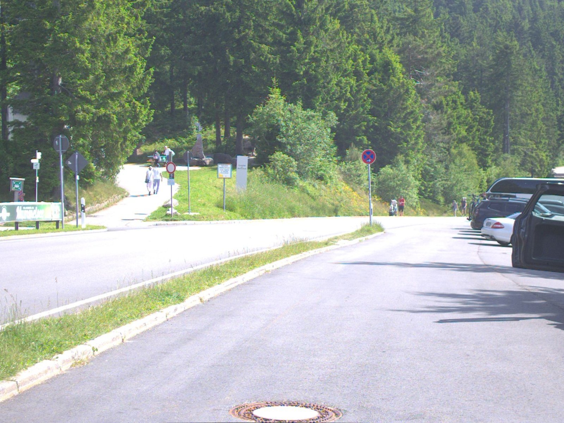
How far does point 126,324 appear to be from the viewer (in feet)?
40.7

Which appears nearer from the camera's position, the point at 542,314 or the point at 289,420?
the point at 289,420

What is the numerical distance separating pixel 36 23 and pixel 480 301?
150 ft

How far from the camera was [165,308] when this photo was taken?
1393cm

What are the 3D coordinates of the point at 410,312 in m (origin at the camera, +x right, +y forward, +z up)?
(1.61, 15.15, -1.25)

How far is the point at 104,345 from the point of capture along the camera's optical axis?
35.8 ft

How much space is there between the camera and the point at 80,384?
9.30m

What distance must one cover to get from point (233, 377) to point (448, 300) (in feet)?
24.6

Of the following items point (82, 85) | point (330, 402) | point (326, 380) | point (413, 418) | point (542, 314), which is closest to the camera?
point (413, 418)

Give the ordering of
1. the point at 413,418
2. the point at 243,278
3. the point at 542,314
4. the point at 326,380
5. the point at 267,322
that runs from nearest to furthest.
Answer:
the point at 413,418
the point at 326,380
the point at 267,322
the point at 542,314
the point at 243,278

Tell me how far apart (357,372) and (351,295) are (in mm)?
7170

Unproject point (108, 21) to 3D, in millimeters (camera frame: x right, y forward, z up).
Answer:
(-8377, 57948, 9076)

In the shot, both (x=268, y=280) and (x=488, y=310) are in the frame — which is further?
(x=268, y=280)

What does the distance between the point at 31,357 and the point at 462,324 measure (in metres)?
5.85

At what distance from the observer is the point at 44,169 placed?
58955 mm

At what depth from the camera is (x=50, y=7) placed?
58767 millimetres

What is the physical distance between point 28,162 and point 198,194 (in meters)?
13.3

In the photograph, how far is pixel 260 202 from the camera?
71110 mm

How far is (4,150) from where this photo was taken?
200ft

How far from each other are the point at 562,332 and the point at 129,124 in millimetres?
46593

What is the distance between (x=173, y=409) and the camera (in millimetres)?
8352

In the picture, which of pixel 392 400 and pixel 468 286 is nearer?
pixel 392 400

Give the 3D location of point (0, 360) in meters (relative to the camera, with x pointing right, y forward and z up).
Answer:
(-2.06, 8.81, -1.08)
